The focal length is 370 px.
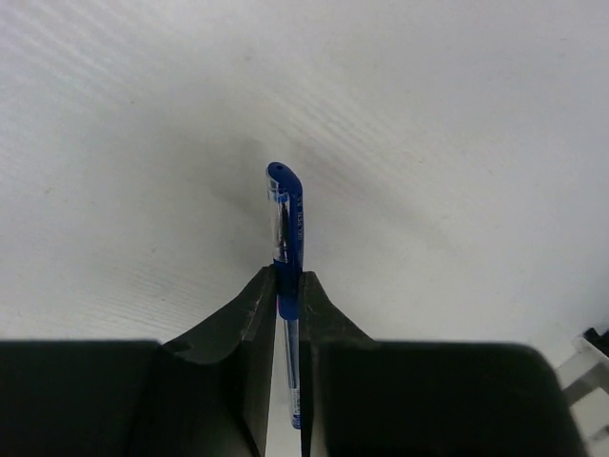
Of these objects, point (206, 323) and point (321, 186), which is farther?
point (321, 186)

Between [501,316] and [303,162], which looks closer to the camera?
[303,162]

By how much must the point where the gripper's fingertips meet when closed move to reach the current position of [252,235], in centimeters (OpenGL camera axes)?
(-1.4, 1.6, -0.4)

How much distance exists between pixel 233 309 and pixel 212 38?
0.085 metres

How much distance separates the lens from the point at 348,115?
0.459 ft

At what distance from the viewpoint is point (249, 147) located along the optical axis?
5.36 inches

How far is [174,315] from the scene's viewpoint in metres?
0.162

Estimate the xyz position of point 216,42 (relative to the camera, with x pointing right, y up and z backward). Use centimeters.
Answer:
(-2.7, 6.1, -11.8)

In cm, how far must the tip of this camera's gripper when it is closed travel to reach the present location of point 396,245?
5.8

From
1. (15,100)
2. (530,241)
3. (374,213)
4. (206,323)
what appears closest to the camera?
(206,323)

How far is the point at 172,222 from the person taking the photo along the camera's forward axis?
14.2 cm

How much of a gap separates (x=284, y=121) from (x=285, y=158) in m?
0.014

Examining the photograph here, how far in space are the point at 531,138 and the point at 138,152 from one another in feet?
0.542

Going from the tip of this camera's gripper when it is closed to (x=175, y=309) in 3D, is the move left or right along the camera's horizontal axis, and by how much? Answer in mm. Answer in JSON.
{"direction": "left", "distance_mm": 49}

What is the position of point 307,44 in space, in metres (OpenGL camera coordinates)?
(0.002, 0.064, -0.125)

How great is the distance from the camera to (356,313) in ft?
0.621

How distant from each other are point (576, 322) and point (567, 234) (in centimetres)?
8.1

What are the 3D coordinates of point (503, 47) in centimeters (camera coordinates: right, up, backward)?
(7.9, 7.3, -14.2)

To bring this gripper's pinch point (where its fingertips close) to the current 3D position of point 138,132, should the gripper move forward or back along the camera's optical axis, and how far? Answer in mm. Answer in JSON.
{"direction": "back", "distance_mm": 25}

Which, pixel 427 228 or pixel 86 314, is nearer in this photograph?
pixel 86 314

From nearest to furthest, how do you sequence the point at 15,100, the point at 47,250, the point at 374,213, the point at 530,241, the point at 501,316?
the point at 15,100
the point at 47,250
the point at 374,213
the point at 530,241
the point at 501,316

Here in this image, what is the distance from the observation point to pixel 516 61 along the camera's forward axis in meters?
0.146

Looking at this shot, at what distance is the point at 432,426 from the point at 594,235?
23.7 centimetres

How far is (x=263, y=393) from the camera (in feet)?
0.341

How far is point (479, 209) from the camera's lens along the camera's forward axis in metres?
0.177

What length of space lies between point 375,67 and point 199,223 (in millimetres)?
88

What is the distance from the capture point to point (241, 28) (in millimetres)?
118
